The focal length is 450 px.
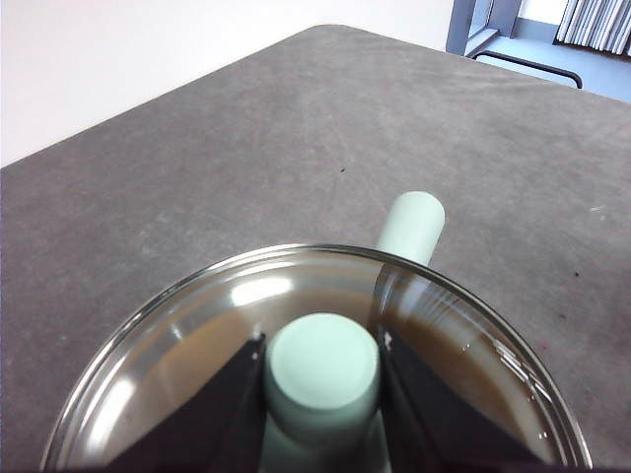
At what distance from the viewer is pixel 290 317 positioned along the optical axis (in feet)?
0.556

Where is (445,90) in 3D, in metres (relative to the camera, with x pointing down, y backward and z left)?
(-0.205, -0.627, -0.171)

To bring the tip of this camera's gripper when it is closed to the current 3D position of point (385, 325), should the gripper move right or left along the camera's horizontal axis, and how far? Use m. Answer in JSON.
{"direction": "right", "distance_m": 0.024}

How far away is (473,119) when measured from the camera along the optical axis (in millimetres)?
571

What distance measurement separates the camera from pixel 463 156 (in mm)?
511

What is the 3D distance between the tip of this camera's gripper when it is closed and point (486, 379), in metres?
0.067

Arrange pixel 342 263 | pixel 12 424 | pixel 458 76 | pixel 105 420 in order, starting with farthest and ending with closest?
pixel 458 76 → pixel 12 424 → pixel 342 263 → pixel 105 420

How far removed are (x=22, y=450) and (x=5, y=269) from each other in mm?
167

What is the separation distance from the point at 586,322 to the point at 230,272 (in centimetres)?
30.0

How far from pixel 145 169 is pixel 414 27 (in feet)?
2.933

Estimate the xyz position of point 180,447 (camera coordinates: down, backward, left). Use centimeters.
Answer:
(3.4, -7.2, 2.3)

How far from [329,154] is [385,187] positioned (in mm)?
83

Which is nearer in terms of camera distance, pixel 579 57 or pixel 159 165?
pixel 159 165

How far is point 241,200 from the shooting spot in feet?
1.456

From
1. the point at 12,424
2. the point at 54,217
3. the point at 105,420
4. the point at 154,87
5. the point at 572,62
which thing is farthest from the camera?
the point at 572,62

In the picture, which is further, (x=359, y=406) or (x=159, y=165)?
(x=159, y=165)

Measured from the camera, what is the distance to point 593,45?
2.667m

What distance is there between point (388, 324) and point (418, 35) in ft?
3.787

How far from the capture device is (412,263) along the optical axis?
18.2 cm

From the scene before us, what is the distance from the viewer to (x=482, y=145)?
527 mm

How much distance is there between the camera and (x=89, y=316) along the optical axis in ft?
1.114

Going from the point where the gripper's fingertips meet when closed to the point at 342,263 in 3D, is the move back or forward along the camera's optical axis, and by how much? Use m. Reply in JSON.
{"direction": "forward", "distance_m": 0.061}

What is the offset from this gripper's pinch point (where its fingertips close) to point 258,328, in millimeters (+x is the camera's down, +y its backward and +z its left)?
(5, -47, 25)

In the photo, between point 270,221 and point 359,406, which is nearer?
point 359,406

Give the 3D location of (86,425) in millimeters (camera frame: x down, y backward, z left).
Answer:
(60, -143, 75)

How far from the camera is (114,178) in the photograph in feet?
1.521

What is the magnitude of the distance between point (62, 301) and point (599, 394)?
39.7cm
